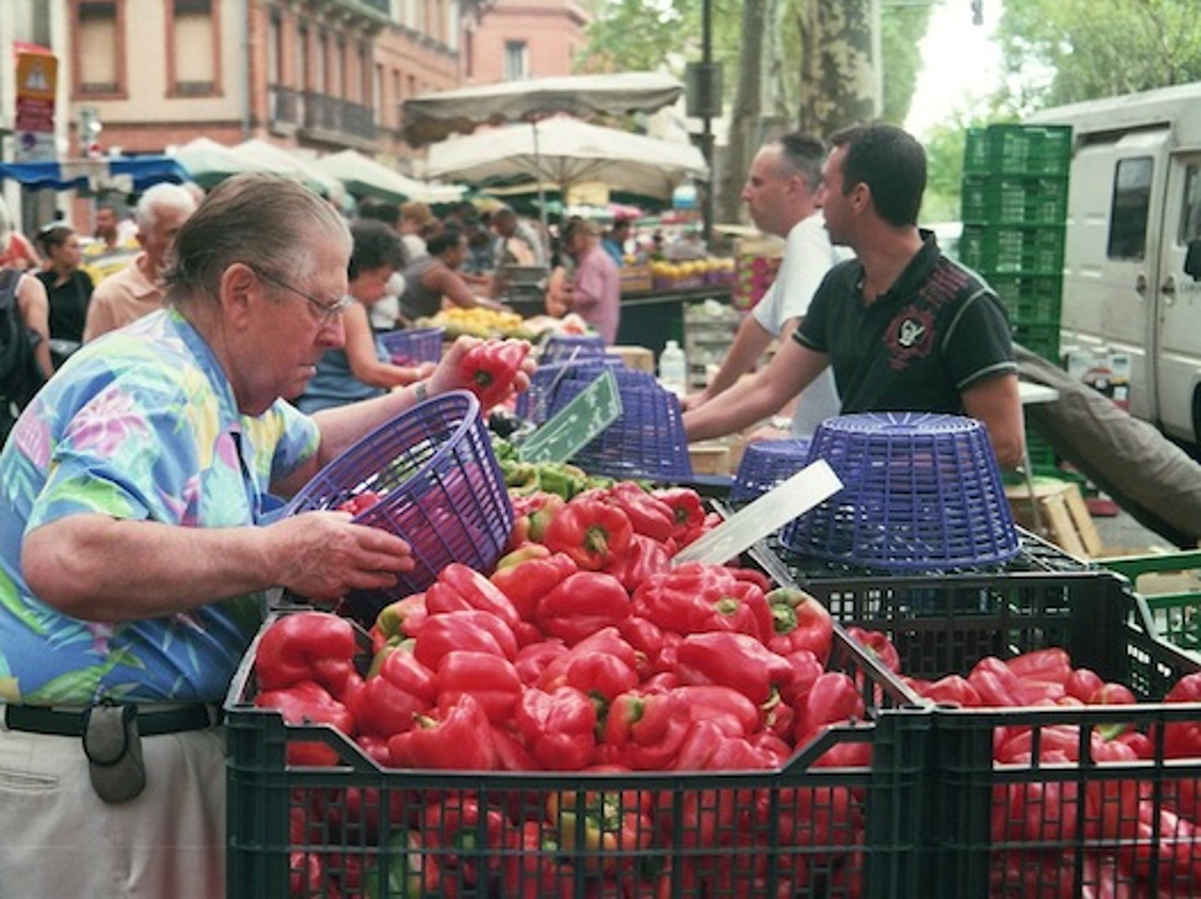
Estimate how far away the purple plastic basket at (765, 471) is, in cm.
456.6
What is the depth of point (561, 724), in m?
2.38
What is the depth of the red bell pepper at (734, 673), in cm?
259.8
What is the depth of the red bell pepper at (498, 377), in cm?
381.6
